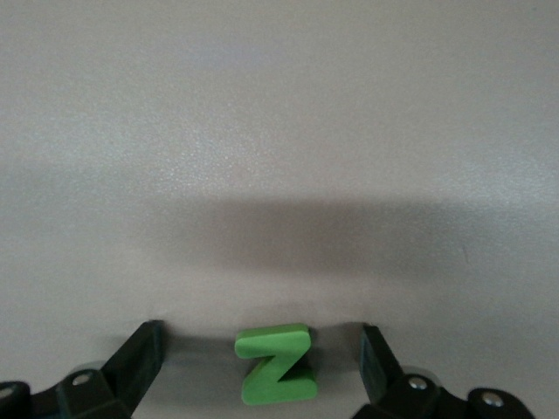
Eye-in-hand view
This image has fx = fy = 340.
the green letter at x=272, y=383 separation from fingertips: 2.7 centimetres.
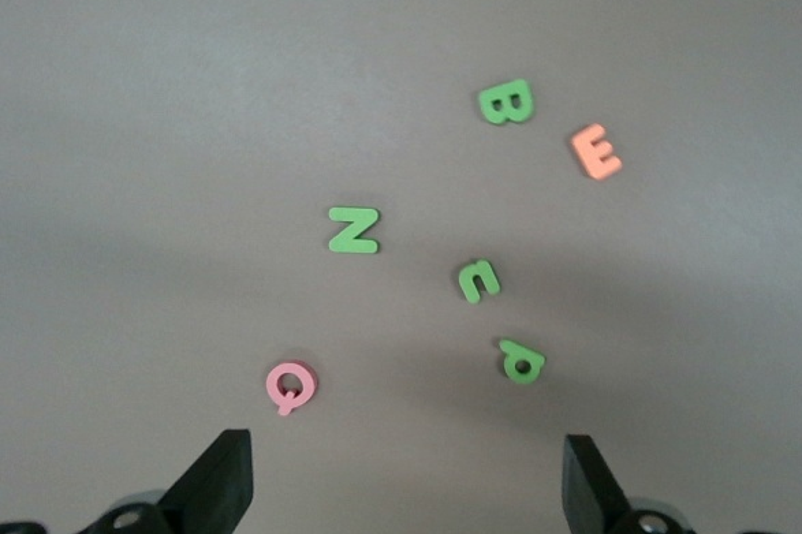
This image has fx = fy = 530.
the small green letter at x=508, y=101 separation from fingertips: 24.0 centimetres.
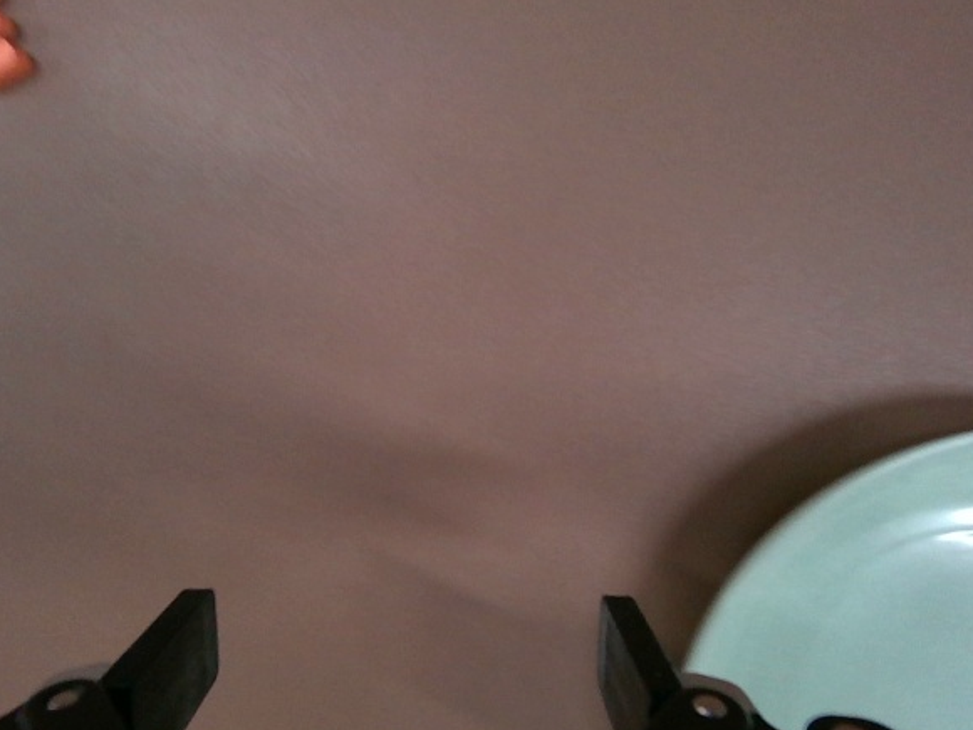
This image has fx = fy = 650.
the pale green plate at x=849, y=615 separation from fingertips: 14.4 centimetres.
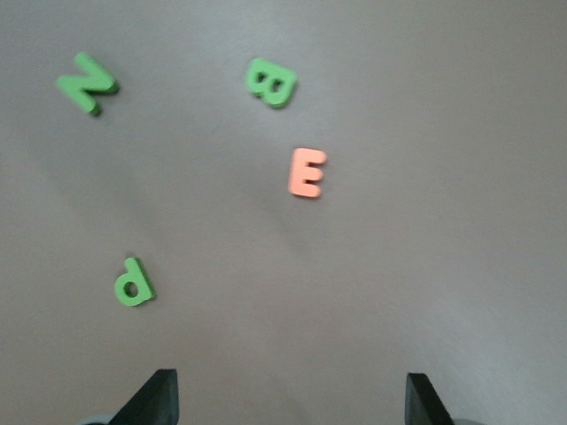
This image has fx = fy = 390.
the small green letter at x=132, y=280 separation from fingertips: 16.8 centimetres.
